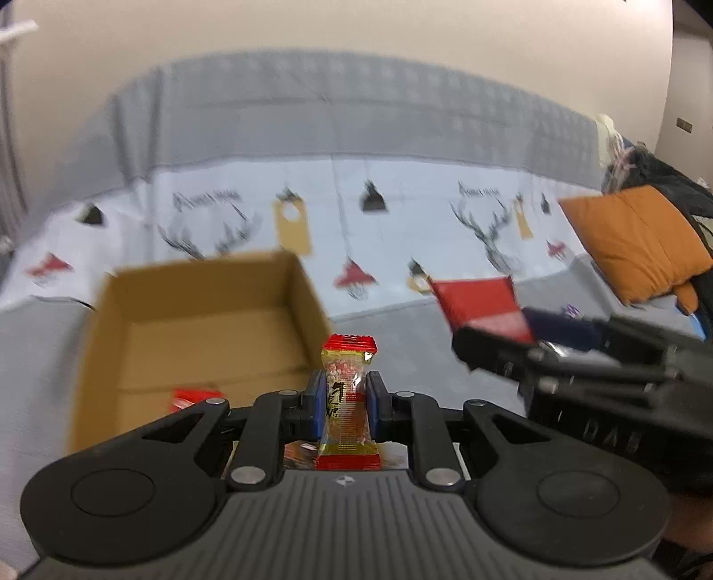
> Locate an open cardboard box and estimate the distance from the camera (centimeters).
[201, 321], 46.9 cm
> the depth at the spot at [131, 133], in centimeters?
48.6 cm
> Which is further off, the spot at [190, 147] or the spot at [209, 266]?
the spot at [190, 147]
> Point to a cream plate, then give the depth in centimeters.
no cream plate in view
